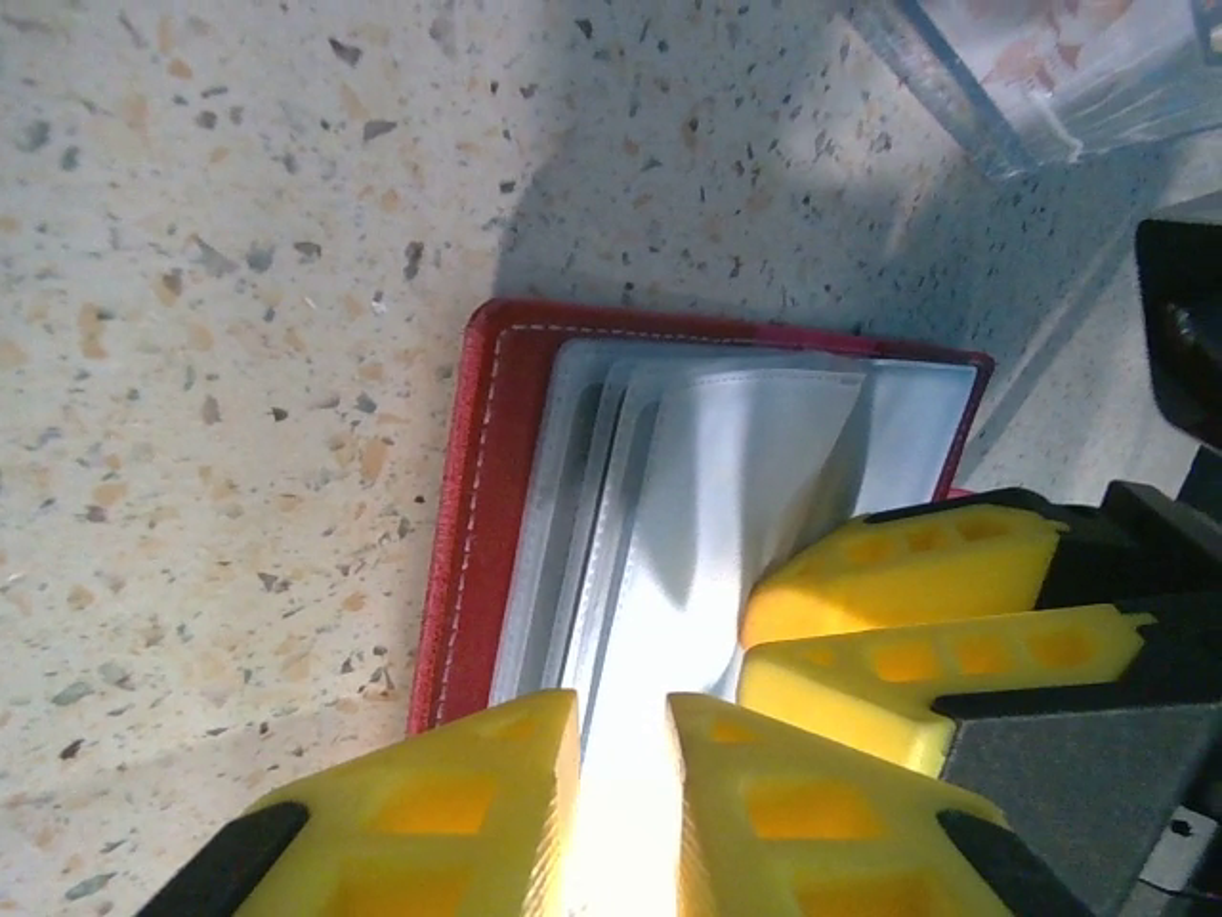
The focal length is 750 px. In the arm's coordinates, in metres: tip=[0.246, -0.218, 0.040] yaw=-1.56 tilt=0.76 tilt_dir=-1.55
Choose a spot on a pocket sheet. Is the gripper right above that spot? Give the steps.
Pocket sheet: pixel (621, 631)
Spot straight below the gripper: (497, 629)
Offset right in the image ≈ 0.023 m
Offset up in the image ≈ -0.012 m
Image right, in the arm's axes = (cos(yaw), sin(yaw)) = (cos(-1.56), sin(-1.56)) = (0.011, -1.000)
Image up, in the arm's axes = (-sin(yaw), cos(yaw)) = (1.000, 0.011)
Move = offset right · image right + offset up · image up = 0.023 · (0.011, -1.000) + (-0.012) · (1.000, 0.011) = (-0.012, -0.023) m
Target = tip + move = (0.246, -0.218) + (-0.012, -0.023) = (0.234, -0.241) m
Distance to move = √((-0.012)² + (-0.023)²) = 0.026 m
Lined up (within 0.02 m)? 0.026 ≥ 0.02, so no
